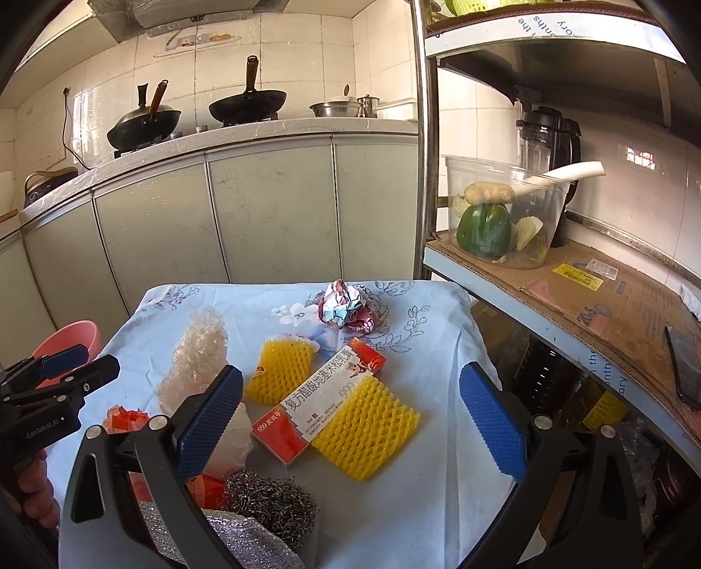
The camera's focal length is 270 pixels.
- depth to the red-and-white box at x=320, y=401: 20.4 centimeters
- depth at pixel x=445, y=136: 80.4 centimeters
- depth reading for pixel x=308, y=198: 82.0 centimeters
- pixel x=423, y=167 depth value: 42.4 centimeters
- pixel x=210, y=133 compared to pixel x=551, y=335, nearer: Pixel x=551, y=335
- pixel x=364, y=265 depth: 102.6 centimeters
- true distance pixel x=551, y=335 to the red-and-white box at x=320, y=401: 29.3 centimeters
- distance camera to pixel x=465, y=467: 15.8 centimeters
